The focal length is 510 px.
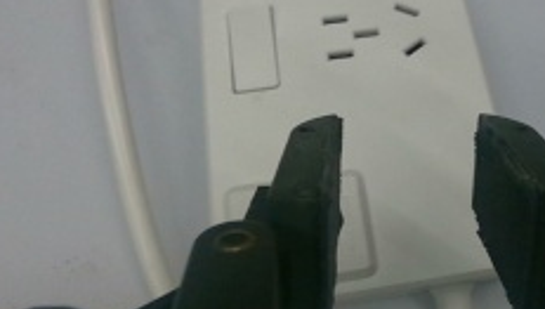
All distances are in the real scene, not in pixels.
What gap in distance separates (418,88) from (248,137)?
5.2cm

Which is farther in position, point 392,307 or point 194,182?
point 194,182

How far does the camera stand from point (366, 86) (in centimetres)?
15.0

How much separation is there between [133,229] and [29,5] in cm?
10.5

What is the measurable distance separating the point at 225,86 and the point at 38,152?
7.1 cm

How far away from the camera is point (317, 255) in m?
0.072

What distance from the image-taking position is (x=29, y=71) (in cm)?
19.6

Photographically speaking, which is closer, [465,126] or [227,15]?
[465,126]

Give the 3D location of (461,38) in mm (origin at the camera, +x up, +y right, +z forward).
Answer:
(36, 58, 150)

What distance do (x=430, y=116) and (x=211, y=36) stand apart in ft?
0.235

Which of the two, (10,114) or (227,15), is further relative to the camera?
(10,114)

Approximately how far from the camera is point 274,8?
16.2cm

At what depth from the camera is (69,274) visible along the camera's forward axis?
0.170m

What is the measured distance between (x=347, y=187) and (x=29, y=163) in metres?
0.109

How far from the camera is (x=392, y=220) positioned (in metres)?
0.136

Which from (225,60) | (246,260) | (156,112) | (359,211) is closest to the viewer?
(246,260)

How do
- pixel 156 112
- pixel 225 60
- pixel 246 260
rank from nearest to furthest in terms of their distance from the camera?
pixel 246 260
pixel 225 60
pixel 156 112

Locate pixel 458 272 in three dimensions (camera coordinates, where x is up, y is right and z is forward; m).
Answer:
(-0.031, 0.049, 0.130)

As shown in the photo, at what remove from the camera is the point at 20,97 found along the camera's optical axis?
0.193 metres

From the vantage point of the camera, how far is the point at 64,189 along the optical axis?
0.180 m

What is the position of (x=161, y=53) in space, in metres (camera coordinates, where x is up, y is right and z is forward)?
(0.037, -0.039, 0.191)

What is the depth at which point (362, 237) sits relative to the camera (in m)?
0.135

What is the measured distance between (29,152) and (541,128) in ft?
0.565
